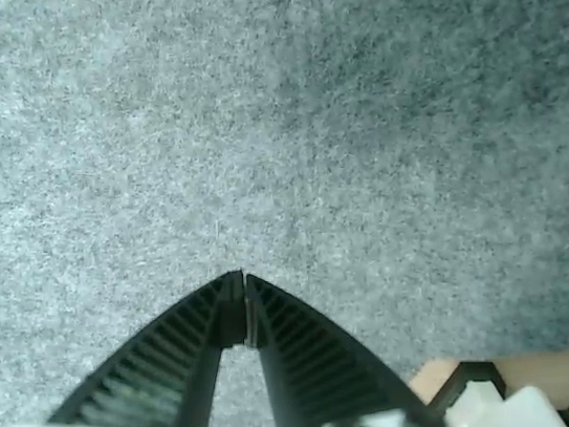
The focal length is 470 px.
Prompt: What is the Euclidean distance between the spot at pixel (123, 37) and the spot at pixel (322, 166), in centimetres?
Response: About 8.7 centimetres apart.

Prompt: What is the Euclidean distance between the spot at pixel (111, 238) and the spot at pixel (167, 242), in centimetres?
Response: About 2.4 centimetres apart.

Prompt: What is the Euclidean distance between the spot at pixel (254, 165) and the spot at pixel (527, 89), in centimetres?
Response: About 10.0 centimetres apart.

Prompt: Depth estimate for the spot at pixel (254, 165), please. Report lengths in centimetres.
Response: Estimated at 18.1 centimetres.

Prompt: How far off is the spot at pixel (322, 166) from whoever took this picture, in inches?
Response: About 7.1 inches from the camera.

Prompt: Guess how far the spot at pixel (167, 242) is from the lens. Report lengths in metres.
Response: 0.195 metres from the camera.

